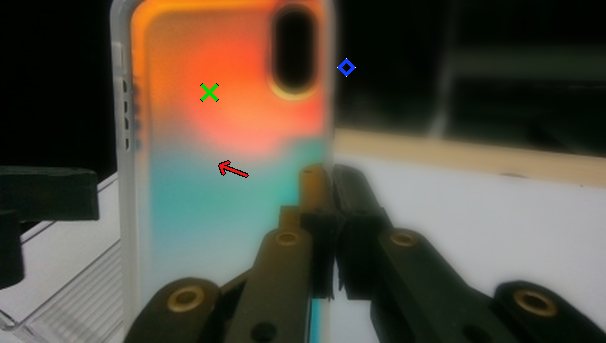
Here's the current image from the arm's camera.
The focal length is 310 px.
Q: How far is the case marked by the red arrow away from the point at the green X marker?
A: 2.3 centimeters
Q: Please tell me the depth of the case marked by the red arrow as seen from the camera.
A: 10.0 centimeters
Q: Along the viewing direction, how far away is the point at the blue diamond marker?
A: 195.8 centimeters
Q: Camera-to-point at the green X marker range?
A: 9.7 centimeters
